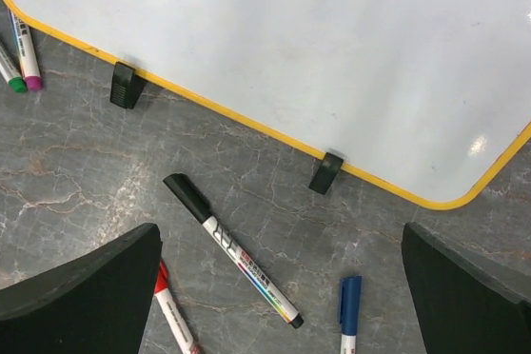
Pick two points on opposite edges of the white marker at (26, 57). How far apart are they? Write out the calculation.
Real size ≈ 5.4 cm
Edges: (17, 16), (35, 91)
Size in pixels = sqrt((35 - 17)^2 + (91 - 16)^2) = 77 px
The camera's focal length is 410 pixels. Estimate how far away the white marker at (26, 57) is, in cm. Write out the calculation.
Distance from the camera = focal length * real size / size in pixels = 410 * 5.4 / 77 = 28.8 cm
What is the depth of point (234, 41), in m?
0.250
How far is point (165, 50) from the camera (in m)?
0.266
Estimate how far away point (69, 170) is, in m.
0.294
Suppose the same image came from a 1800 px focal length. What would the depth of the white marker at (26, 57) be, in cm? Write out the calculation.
Distance from the camera = focal length * real size / size in pixels = 1800 * 5.4 / 77 = 126.2 cm
